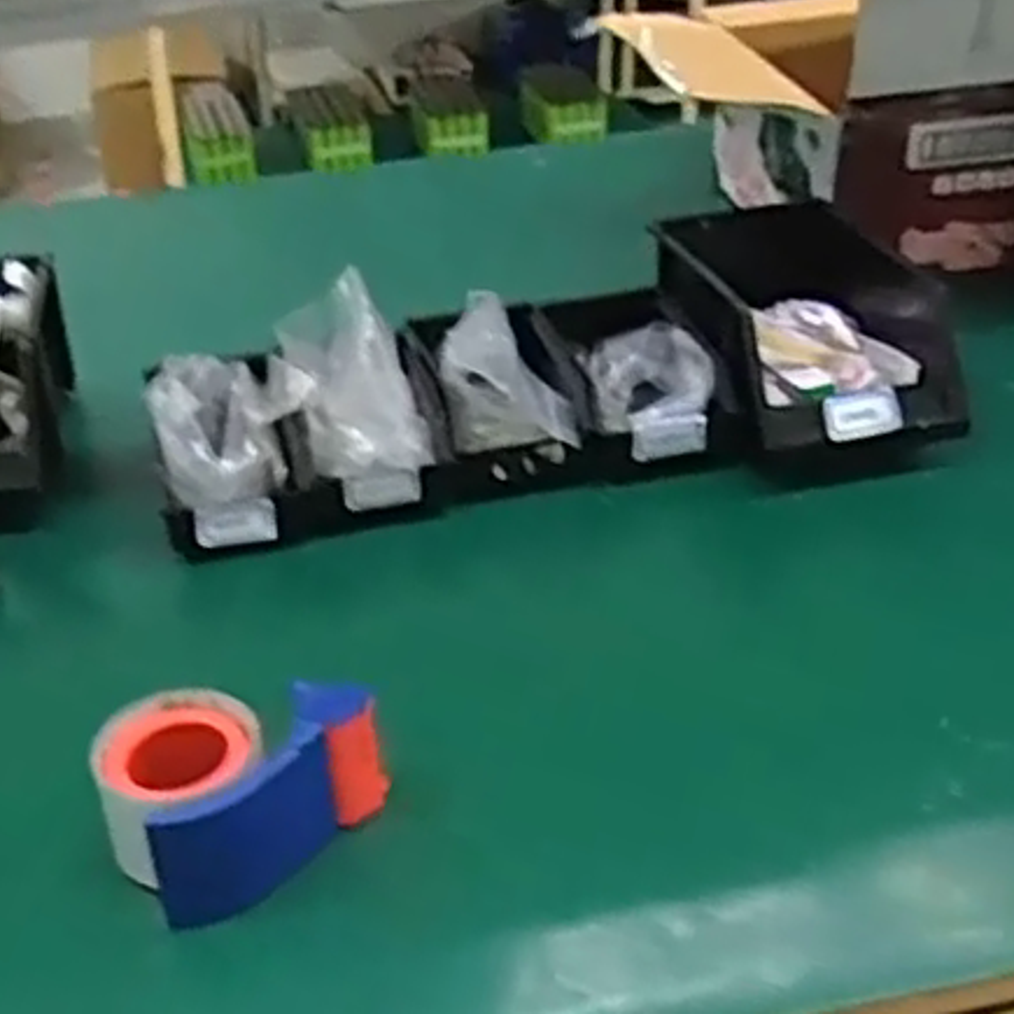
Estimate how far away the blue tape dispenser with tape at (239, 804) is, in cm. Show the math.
Opposite edges: (93, 781), (390, 781)
Actual size ≈ 15.6 cm
Size in the image = 390 - 93 = 297 px
Focal length ≈ 1350 px
Distance from the camera = focal length * actual size / size in the image = 1350 * 15.6 / 297 = 70.9 cm
